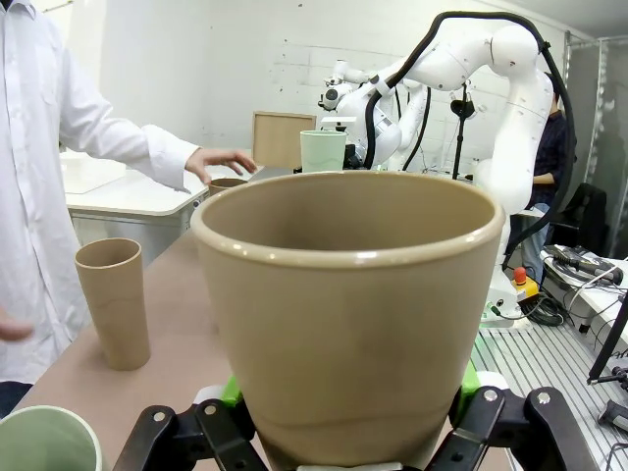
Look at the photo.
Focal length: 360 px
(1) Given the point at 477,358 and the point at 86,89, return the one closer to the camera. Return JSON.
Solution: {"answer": "point at 86,89"}
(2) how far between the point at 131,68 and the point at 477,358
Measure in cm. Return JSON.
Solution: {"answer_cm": 220.2}
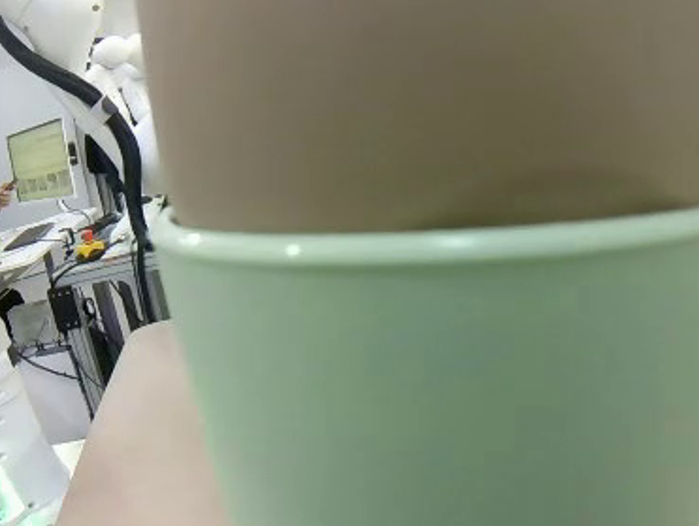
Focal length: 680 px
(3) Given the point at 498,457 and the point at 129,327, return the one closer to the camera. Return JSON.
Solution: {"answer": "point at 498,457"}
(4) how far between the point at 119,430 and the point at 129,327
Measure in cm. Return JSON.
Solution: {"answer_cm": 205.0}
